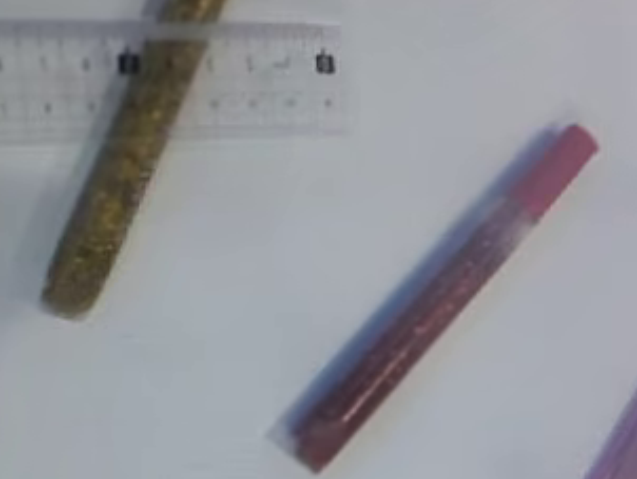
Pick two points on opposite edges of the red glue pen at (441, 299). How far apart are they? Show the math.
Real span ≈ 12.7 cm
Opposite edges: (296, 457), (590, 137)
Span in the image = √((590 - 296)² + (457 - 137)²) = 435 px
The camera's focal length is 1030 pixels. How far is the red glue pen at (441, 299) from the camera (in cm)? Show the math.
Distance from the camera = focal length · real span / span in the image = 1030 · 12.7 / 435 = 30.1 cm
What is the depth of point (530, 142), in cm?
31.5
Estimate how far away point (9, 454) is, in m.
0.27
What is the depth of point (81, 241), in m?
0.26
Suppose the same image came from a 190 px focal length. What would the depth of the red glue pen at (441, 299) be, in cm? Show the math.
Distance from the camera = focal length · real span / span in the image = 190 · 12.7 / 435 = 5.5 cm
